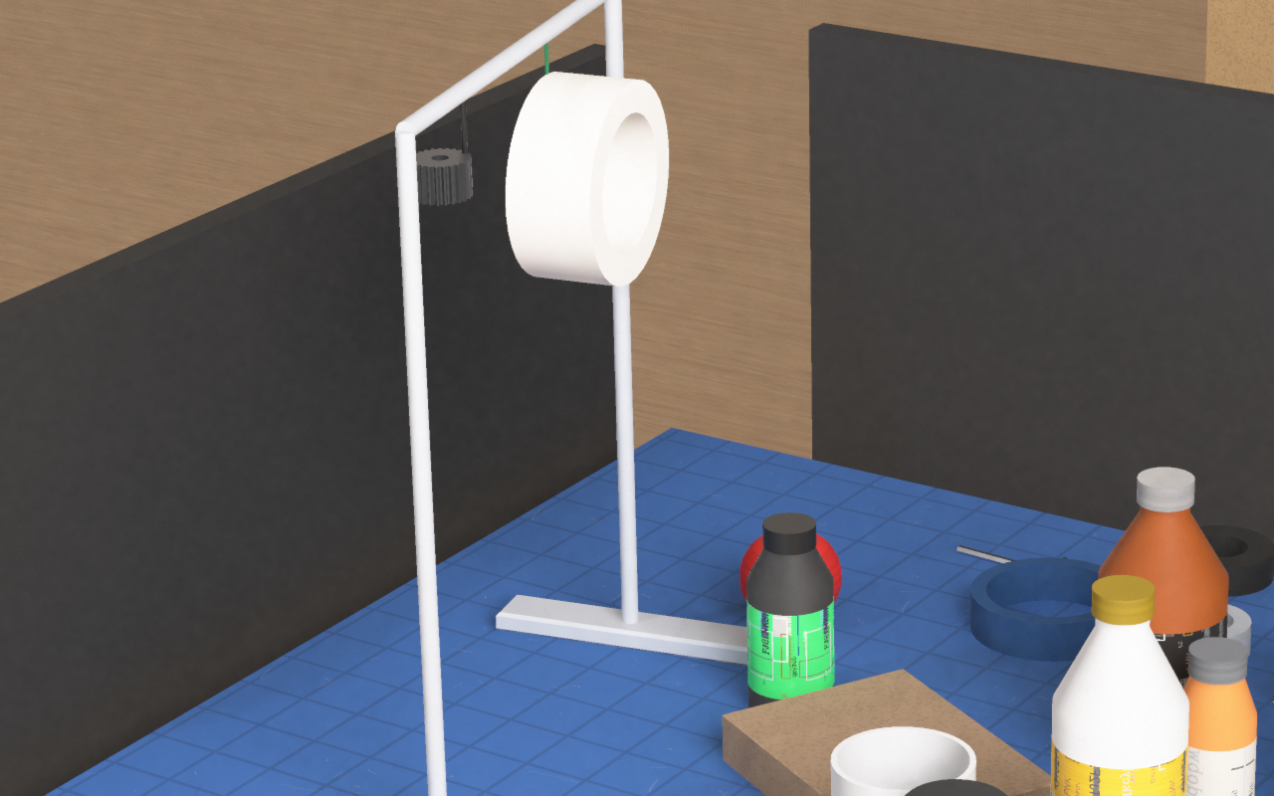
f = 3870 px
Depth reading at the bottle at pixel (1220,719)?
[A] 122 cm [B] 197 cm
[B] 197 cm

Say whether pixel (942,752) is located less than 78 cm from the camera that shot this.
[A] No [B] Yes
[A] No

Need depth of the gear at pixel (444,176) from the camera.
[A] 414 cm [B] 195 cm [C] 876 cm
[B] 195 cm

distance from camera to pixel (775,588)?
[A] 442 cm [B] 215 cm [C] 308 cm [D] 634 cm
[B] 215 cm

